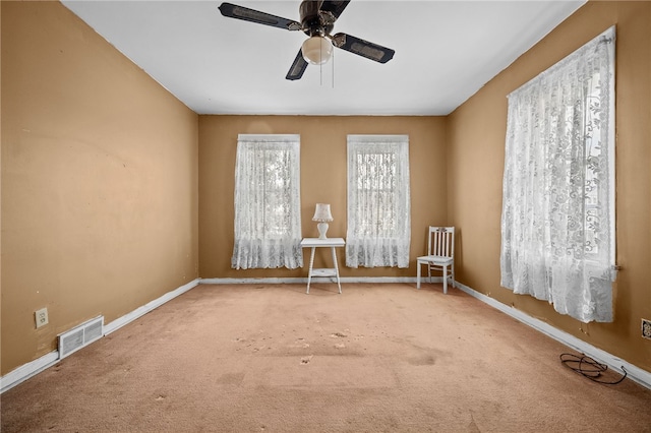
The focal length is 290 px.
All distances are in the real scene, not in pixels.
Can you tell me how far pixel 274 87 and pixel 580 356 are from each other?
12.4ft

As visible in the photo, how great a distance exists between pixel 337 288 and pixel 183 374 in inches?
96.6

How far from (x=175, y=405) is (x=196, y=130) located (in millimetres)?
3789

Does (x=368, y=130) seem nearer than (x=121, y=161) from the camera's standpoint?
No

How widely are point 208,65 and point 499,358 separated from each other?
365 centimetres

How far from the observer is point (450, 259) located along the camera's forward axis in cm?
381

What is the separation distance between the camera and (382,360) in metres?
2.00

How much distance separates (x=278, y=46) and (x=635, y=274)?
3.12m

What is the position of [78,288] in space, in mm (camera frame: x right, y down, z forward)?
(-1907, 554, 2203)

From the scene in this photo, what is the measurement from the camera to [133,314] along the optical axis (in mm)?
2818

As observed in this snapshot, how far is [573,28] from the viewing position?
2168 mm

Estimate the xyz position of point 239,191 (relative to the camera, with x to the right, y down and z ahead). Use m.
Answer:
(-1.28, -0.37, 4.26)

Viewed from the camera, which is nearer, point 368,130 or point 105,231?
point 105,231

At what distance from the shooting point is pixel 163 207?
11.2ft

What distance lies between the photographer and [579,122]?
2.00 meters

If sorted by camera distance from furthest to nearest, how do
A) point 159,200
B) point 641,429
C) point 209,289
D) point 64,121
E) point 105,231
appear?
point 209,289
point 159,200
point 105,231
point 64,121
point 641,429

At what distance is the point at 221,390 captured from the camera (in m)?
1.64

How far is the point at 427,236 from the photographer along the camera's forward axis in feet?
14.4

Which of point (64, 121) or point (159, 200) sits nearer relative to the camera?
point (64, 121)

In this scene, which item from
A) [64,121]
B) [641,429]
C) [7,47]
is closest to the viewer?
[641,429]

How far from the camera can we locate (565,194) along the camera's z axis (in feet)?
6.93

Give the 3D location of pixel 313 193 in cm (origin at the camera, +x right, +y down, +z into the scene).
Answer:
(-18, -35, 436)

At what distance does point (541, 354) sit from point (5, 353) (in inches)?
137
